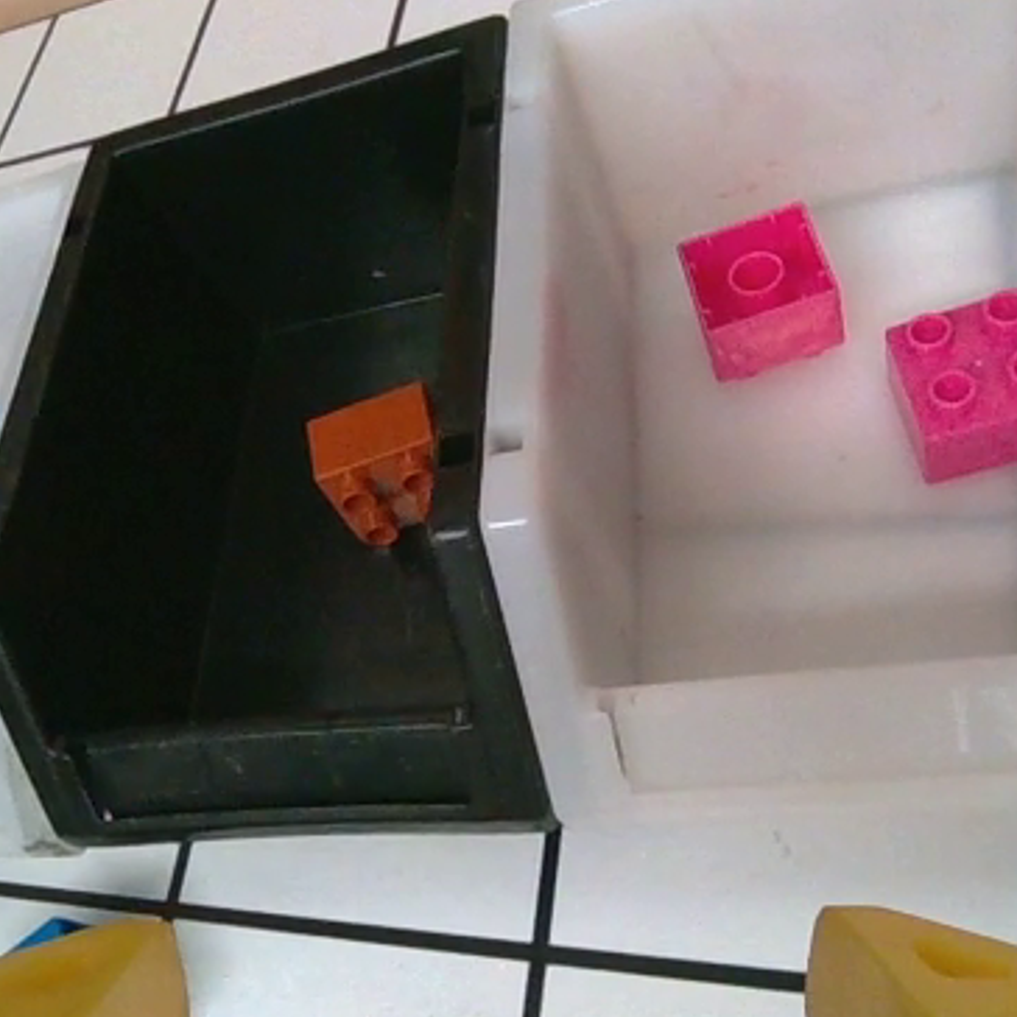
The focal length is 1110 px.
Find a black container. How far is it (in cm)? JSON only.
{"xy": [202, 660], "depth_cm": 30.0}
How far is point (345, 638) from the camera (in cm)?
28.8
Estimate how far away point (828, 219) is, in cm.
28.8
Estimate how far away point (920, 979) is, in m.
0.074
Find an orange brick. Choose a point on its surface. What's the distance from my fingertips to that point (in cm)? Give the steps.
Where the fingertips would meet: pixel (490, 975), depth: about 9.3 cm
Orange brick: pixel (370, 445), depth: about 26.9 cm
Forward = object depth - fingertip depth = 26.9 - 9.3 = 17.6 cm
Right of the fingertips: about -2.5 cm
Down from the fingertips: about -6.4 cm
Distance = sqrt(forward^2 + right^2 + down^2) = sqrt(17.6^2 + (-2.5)^2 + (-6.4)^2) = 18.9 cm
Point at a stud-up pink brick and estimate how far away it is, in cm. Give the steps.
Pixel: (979, 372)
Opposite edges: (963, 305), (1007, 461)
Apparent span = sqrt((1007 - 963)^2 + (461 - 305)^2) = 162 px
True span: about 3.6 cm
Depth = focal length * true span / apparent span = 1110 * 3.6 / 162 = 24.7 cm
